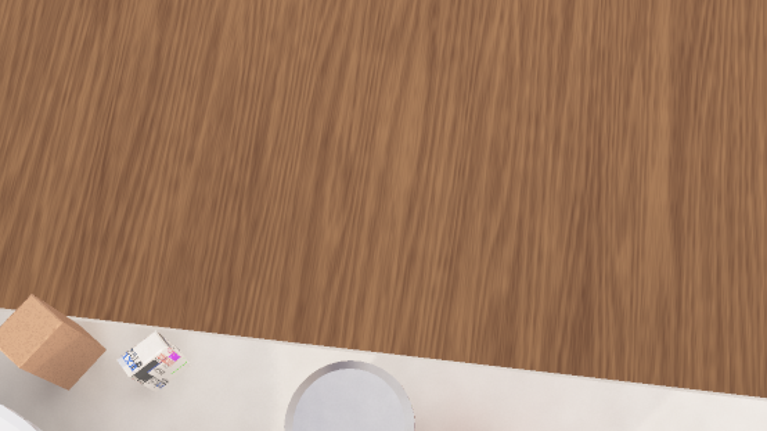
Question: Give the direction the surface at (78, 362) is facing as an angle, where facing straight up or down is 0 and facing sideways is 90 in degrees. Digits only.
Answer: 90

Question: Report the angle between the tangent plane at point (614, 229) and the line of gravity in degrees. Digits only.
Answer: 90

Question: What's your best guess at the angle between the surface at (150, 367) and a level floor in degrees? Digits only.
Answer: 89

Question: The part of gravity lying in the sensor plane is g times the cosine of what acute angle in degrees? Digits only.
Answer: 73

